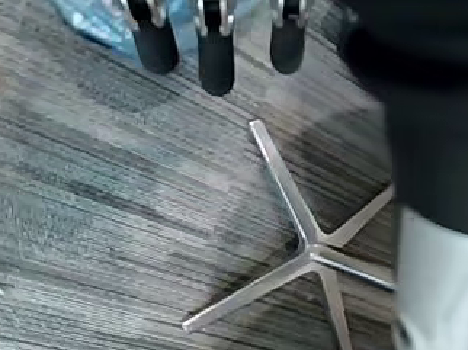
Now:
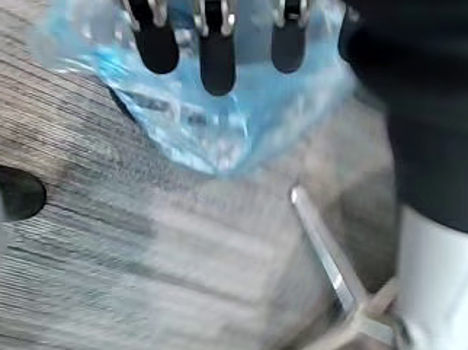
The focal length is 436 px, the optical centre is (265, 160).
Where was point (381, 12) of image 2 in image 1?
on the gripper
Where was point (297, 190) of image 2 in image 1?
[255, 124]
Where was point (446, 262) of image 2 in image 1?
on the gripper
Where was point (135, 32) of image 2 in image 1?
on the gripper
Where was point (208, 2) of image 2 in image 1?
on the gripper
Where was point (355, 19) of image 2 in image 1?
on the gripper
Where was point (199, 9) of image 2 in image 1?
on the gripper
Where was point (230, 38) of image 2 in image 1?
on the gripper
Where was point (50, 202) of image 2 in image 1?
out of view
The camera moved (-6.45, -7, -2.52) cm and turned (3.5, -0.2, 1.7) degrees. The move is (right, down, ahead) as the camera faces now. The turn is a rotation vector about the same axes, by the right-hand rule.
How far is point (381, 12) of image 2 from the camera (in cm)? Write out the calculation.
Same point in image 1: it moves with the camera, so can't triangulate
Depth by eye ≈ 5.0 cm
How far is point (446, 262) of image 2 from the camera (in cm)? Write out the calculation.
Same point in image 1: it moves with the camera, so can't triangulate
Depth by eye ≈ 5.7 cm
